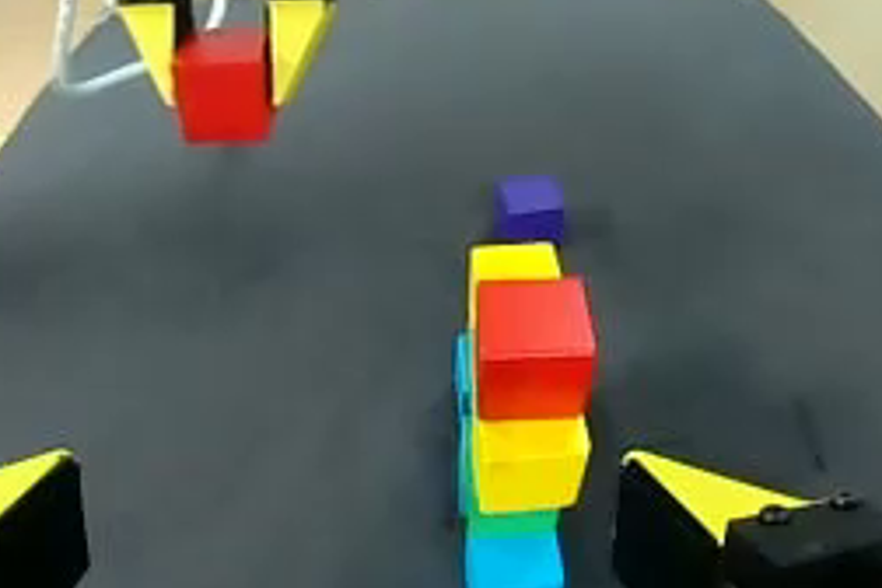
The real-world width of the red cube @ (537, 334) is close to 3.2 cm.
